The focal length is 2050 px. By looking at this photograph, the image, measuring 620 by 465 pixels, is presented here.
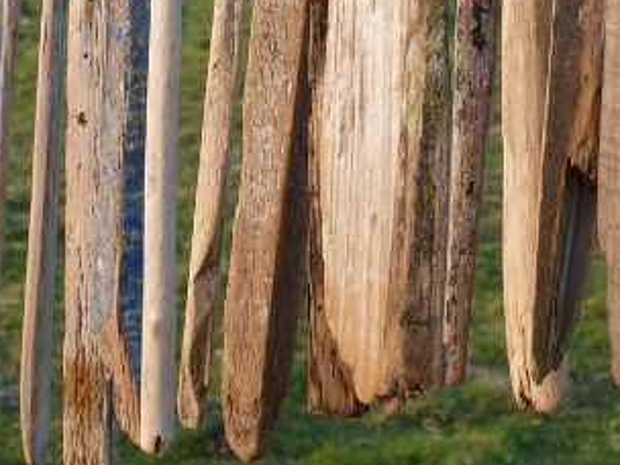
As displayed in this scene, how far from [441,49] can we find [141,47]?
0.58 m

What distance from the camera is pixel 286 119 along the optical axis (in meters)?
2.02

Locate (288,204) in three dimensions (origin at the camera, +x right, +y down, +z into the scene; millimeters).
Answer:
(-21, -27, 2049)

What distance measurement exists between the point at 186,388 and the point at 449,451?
3.74 m

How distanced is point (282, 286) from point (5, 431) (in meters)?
3.94

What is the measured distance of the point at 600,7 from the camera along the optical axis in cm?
174

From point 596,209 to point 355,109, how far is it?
0.26m

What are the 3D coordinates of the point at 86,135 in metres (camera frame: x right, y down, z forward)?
(-0.26, -0.11, 2.41)

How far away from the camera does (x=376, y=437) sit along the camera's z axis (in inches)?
238

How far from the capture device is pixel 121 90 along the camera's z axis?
92.9 inches

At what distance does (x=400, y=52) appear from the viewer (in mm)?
1874

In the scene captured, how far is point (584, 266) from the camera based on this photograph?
72.8 inches

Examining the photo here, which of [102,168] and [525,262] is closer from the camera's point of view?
[525,262]

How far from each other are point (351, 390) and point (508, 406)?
14.2ft

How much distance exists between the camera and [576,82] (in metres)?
1.76

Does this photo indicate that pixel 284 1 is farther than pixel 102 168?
No

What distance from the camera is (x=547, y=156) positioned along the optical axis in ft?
5.82

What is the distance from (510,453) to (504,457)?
1.4 inches

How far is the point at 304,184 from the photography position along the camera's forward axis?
2.06 meters

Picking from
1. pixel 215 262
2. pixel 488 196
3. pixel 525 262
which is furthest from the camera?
pixel 488 196

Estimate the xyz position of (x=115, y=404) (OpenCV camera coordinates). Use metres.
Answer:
(-0.23, 0.21, 2.48)

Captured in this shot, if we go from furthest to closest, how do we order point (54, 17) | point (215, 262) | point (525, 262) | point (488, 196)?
point (488, 196) > point (54, 17) > point (215, 262) > point (525, 262)

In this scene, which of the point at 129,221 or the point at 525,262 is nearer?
the point at 525,262
